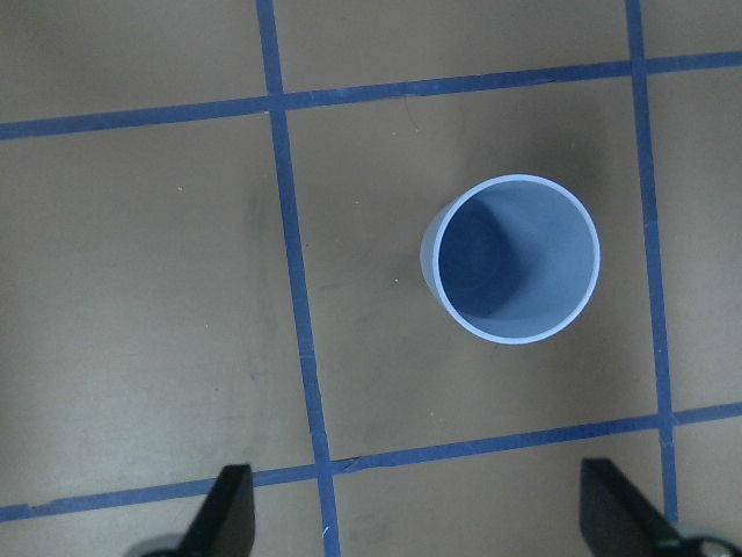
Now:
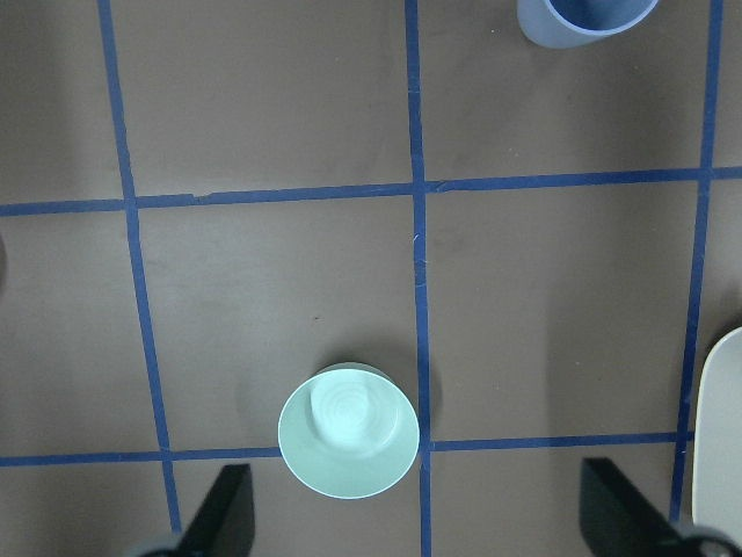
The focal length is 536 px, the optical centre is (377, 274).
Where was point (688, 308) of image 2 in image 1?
out of view
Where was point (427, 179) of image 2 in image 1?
[333, 458]
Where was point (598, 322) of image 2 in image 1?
out of view
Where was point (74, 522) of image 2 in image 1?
out of view
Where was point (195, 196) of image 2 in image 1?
[31, 506]
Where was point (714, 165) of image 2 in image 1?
[675, 409]
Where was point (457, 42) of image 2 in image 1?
[355, 295]
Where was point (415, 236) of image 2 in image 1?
[325, 528]
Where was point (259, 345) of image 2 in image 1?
out of view
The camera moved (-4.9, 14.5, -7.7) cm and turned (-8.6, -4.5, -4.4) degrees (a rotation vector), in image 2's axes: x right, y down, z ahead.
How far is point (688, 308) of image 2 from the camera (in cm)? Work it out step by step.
Same point in image 1: out of view, so can't triangulate
Depth ≈ 46.7 cm
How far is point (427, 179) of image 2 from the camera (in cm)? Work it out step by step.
Same point in image 1: (333, 458)
Lens distortion: small
With the camera's turn undone = (333, 458) rotated by (8.6, 4.5, 4.4) degrees = (366, 369)
Shift in y = 369 − 179 = 190 px
Pixels from centre = 369 − 274 = 95 px
Depth = (focal length × move down − pixels from centre × move ahead) ÷ shift = (536 × 14.5 − 95 × (-7.7)) ÷ 190 = (7772 − (-731.5)) ÷ 190 = 8503.5 ÷ 190 = 44.8 cm
